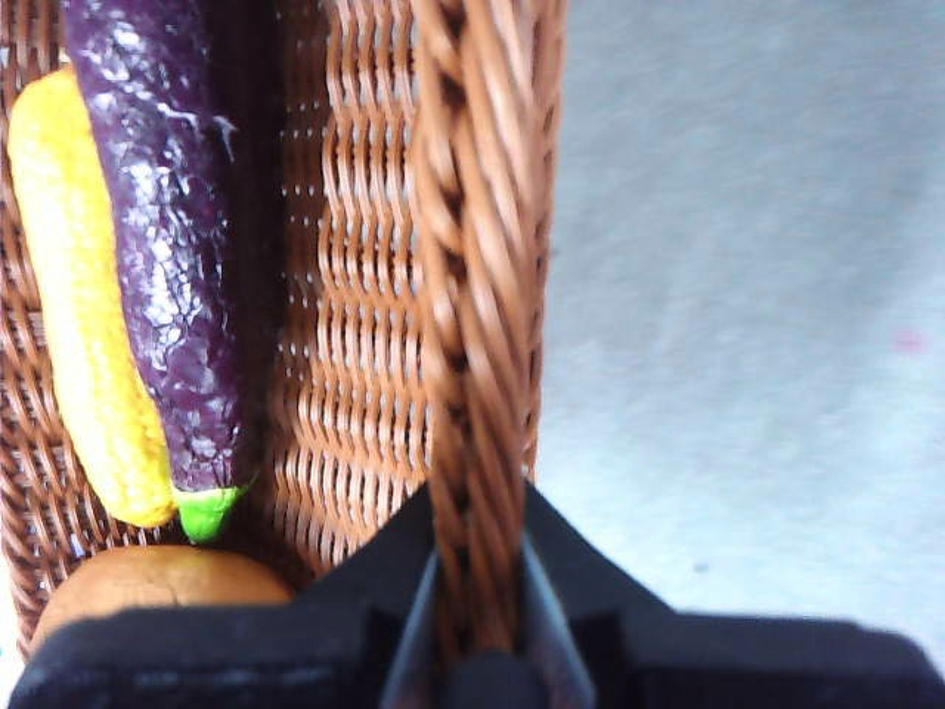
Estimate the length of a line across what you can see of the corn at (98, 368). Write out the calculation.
True size ≈ 12.6 cm
Endpoints: (33, 83), (134, 524)
Size in the image = √((134 - 33)² + (524 - 83)²) = 452 px
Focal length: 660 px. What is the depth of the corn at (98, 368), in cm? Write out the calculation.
Depth = focal length · true size / size in the image = 660 · 12.6 / 452 = 18.4 cm
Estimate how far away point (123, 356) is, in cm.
18.9
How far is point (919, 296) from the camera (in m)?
0.278
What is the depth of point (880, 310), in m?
0.283
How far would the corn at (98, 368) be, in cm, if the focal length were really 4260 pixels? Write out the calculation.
Depth = focal length · true size / size in the image = 4260 · 12.6 / 452 = 118.8 cm
